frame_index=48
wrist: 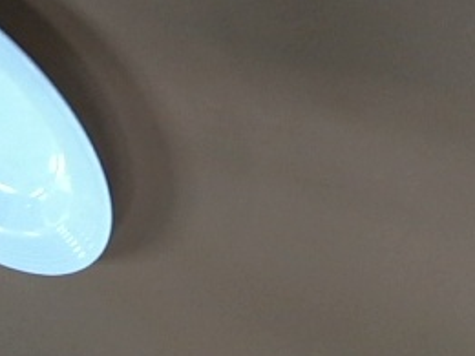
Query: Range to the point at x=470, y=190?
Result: Approx. 0.305 metres.
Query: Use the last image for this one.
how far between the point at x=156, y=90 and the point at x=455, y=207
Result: Approx. 0.154 metres.
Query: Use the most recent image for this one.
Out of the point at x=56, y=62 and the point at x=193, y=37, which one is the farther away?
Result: The point at x=56, y=62.
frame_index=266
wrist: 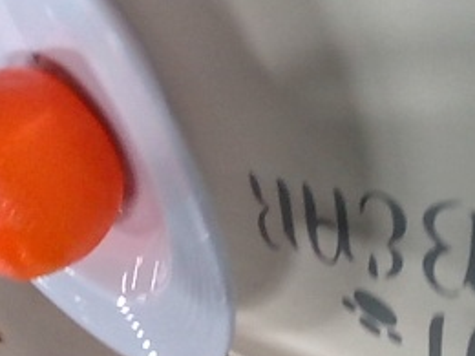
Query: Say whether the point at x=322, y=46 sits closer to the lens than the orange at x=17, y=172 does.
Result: Yep.
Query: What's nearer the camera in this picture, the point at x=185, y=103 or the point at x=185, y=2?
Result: The point at x=185, y=2.
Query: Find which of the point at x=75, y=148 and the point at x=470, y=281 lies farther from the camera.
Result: The point at x=75, y=148.
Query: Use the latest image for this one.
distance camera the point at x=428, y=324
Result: Approx. 0.189 metres.
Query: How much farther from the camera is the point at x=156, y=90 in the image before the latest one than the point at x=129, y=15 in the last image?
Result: 0.147 metres.
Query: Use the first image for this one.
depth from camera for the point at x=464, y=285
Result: Approx. 0.342 metres.
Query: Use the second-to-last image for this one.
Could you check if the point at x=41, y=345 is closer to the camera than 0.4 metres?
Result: Nope.
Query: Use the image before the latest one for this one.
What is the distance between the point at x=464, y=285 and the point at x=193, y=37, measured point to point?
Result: Approx. 0.176 metres.
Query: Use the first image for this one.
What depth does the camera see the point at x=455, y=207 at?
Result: Approx. 0.314 metres.
